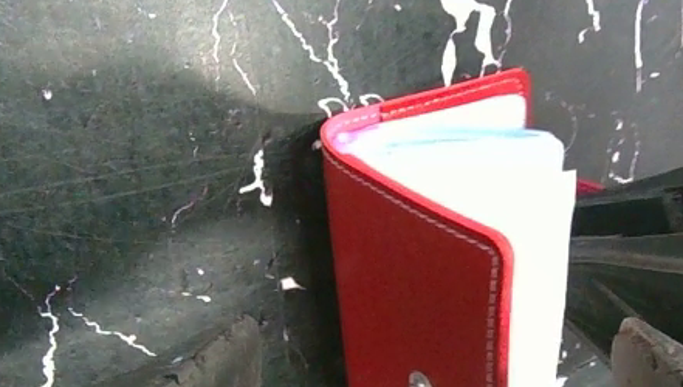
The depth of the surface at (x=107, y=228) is 0.173 metres.
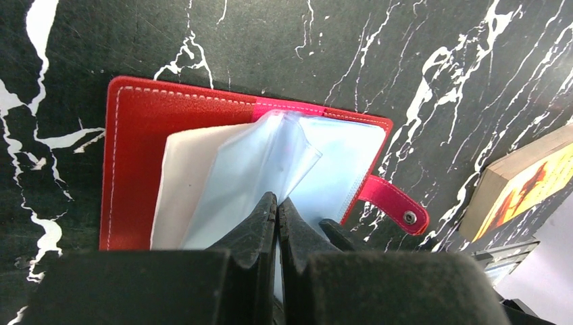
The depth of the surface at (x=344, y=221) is 0.216 metres.
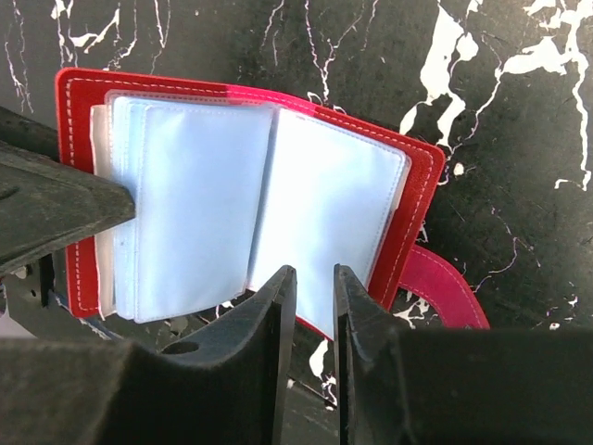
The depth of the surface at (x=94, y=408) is 0.034 metres.
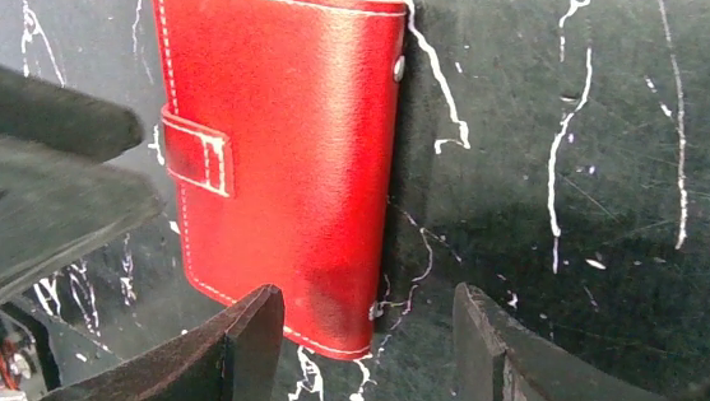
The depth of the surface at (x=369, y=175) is 0.146 metres.
